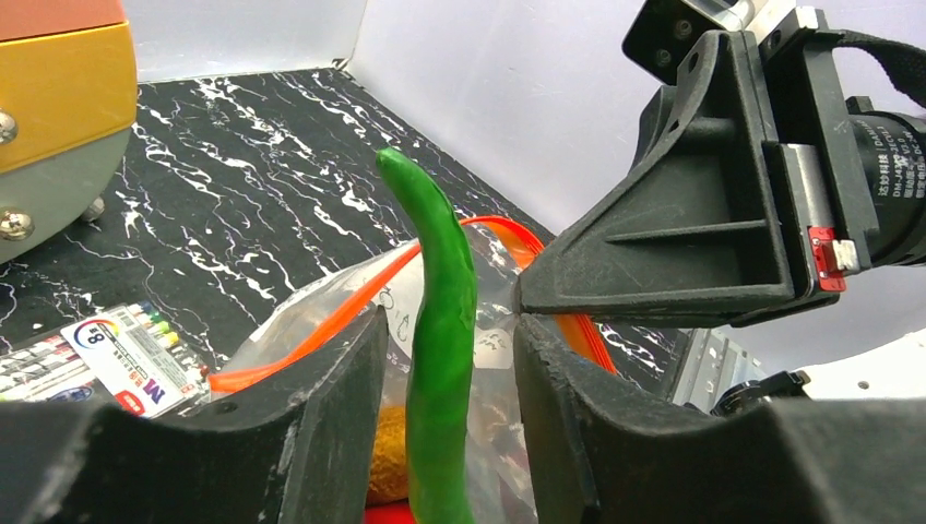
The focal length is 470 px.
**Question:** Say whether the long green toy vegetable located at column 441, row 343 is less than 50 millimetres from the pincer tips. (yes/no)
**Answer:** Yes.

